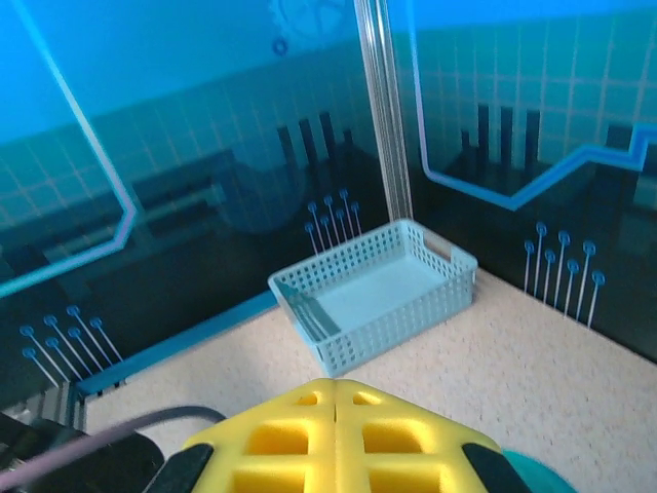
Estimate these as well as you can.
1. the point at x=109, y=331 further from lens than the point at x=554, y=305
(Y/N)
Y.
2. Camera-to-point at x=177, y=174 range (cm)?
Around 67.1 centimetres.
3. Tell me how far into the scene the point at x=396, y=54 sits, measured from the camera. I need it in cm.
Around 72.0 centimetres.
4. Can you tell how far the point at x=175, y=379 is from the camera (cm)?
Around 66.6 centimetres.
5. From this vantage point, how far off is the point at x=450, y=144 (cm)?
Around 69.1 centimetres.
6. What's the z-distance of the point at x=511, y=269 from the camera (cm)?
Around 67.5 centimetres.
